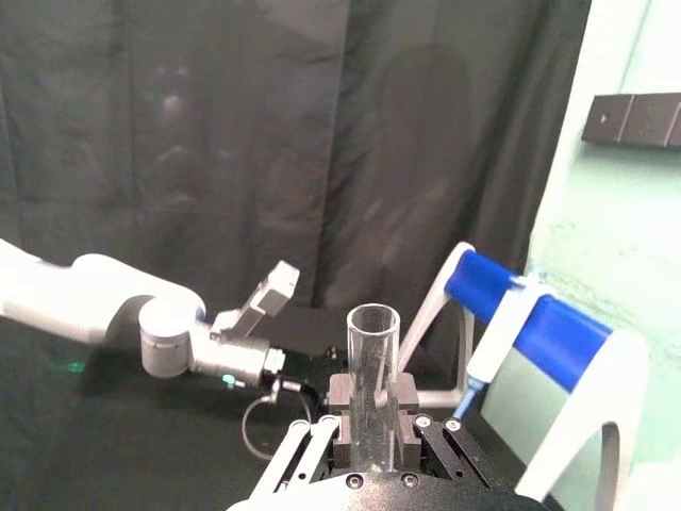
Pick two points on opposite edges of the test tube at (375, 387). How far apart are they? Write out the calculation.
True size ≈ 1.6 cm
Edges: (352, 387), (394, 387)
Apparent size = 394 - 352 = 42 px
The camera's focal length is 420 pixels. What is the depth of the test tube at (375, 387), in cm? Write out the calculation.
Depth = focal length * true size / apparent size = 420 * 1.6 / 42 = 16.0 cm
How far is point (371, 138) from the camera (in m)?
0.86
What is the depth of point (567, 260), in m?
0.89
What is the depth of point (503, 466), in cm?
58.1
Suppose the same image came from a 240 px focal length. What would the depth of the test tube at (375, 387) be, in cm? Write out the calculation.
Depth = focal length * true size / apparent size = 240 * 1.6 / 42 = 9.1 cm
